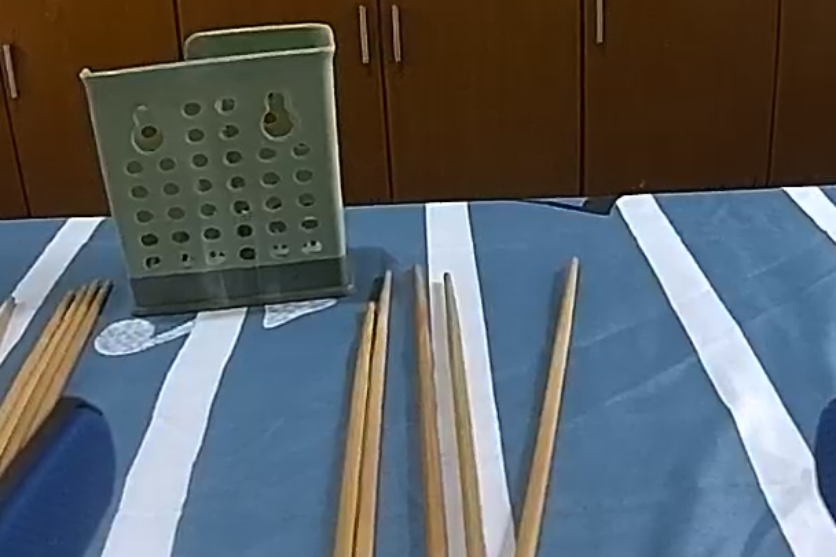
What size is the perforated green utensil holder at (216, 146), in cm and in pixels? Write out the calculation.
True size ≈ 15.6 cm
Opposite edges: (204, 34), (234, 306)
Apparent size = √((234 - 204)² + (306 - 34)²) = 274 px
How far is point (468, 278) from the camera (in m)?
0.49
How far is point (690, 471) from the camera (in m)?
0.33
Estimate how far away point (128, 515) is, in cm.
30.6
